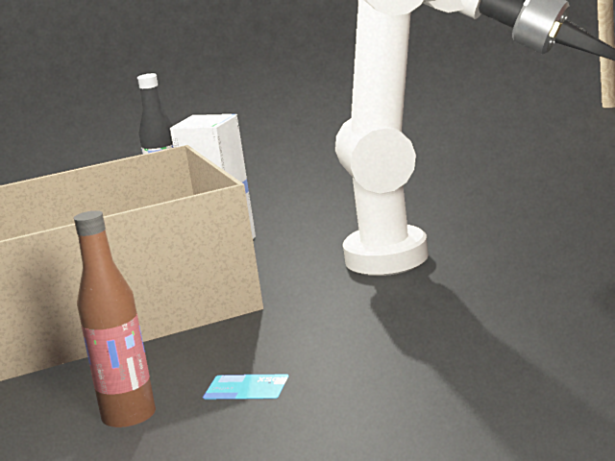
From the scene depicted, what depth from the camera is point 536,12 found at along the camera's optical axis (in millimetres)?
1556

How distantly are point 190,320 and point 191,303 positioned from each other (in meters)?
0.02

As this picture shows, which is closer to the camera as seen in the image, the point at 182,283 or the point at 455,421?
the point at 455,421

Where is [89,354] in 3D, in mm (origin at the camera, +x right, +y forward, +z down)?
(-230, 1210, 132)

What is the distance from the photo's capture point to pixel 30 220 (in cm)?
159.9

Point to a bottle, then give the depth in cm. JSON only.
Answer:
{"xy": [110, 329], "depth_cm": 118.9}

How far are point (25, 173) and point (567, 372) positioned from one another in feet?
4.64

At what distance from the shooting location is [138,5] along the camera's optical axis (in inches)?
184.87

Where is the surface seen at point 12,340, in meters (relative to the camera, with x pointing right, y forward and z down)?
(-0.354, 1.371, 0.132)

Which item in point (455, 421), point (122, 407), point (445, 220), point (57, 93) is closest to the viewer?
point (455, 421)

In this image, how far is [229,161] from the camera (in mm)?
1674

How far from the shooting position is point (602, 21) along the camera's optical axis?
215.3cm

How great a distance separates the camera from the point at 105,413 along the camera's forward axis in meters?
1.23

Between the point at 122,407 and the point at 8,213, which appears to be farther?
the point at 8,213

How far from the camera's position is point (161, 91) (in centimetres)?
292.6

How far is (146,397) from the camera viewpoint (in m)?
1.23

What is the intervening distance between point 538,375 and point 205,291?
17.64 inches

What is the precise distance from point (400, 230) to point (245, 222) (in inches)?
9.02
